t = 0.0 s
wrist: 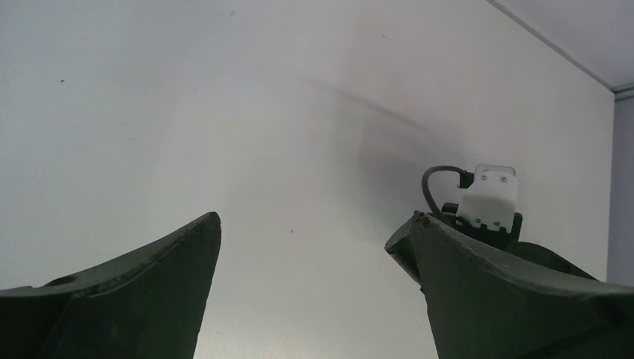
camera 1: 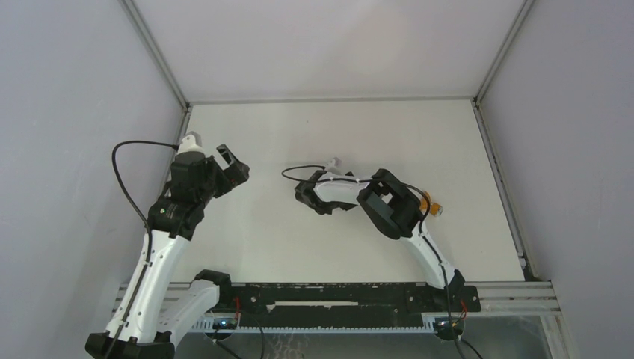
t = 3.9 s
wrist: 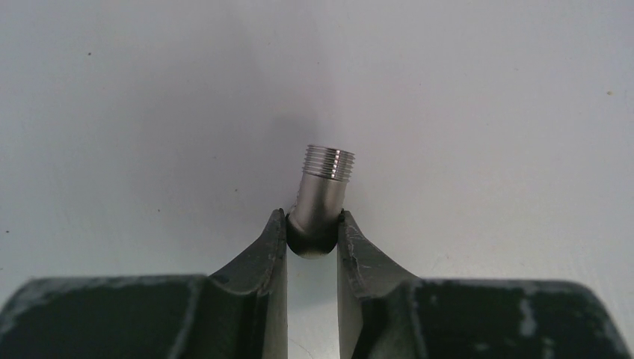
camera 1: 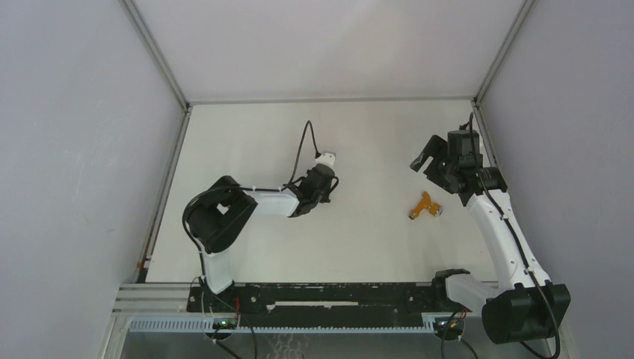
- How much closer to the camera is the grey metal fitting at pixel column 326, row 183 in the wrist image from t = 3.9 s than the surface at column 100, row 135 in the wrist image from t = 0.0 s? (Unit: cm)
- 18.7 cm
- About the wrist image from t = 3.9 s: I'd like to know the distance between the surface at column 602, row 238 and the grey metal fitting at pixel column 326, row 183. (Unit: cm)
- 13.7 cm
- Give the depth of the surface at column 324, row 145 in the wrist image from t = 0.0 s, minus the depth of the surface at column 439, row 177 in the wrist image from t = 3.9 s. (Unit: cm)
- 26.4 cm
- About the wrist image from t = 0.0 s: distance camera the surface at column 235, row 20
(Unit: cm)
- 37.9 cm
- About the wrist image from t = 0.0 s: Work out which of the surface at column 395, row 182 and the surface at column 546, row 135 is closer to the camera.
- The surface at column 395, row 182
